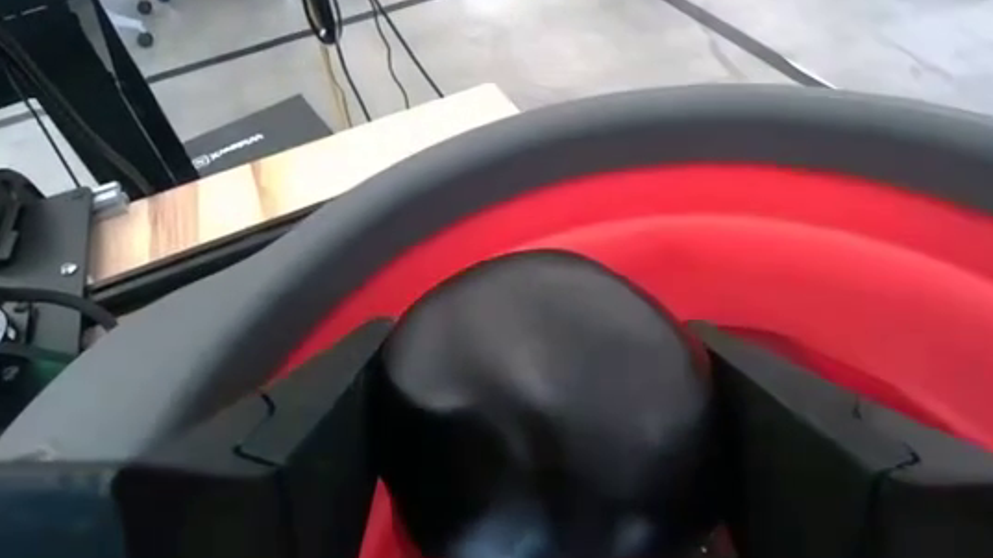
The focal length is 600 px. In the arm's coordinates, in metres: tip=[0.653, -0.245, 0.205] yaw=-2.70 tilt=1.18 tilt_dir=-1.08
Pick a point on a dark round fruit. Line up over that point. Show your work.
Dark round fruit: at (537, 394)
Going straight down, the gripper lands at: (538, 344)
Gap right in the picture ~ 0.000 m
Gap up in the picture ~ -0.022 m
Picture right, in the arm's axes = (cos(yaw), sin(yaw)) = (cos(-2.70), sin(-2.70)) = (-0.904, -0.427)
Picture up, in the arm's axes = (-sin(yaw), cos(yaw)) = (0.427, -0.904)
Move = gap right * picture right + gap up * picture up = 0.000 * (-0.904, -0.427) + (-0.022) * (0.427, -0.904) = (-0.009, 0.020) m
New position = tip + move = (0.653, -0.245) + (-0.009, 0.020) = (0.644, -0.225) m
Distance to move = sqrt((-0.009)**2 + 0.020**2) = 0.022 m
Lined up before the move (within 0.02 m)? 0.022 >= 0.02, so no
